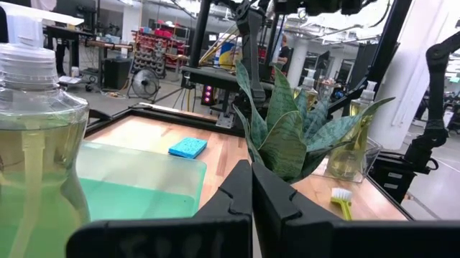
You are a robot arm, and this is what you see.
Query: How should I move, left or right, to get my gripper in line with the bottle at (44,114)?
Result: left
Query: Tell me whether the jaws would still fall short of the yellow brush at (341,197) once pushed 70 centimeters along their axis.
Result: no
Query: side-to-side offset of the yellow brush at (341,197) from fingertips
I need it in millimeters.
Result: right: 205 millimeters
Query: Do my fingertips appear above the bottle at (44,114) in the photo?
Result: no
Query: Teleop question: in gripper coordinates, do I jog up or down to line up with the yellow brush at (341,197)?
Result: down
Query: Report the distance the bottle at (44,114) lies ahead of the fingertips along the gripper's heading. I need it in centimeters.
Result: 4.4 centimeters
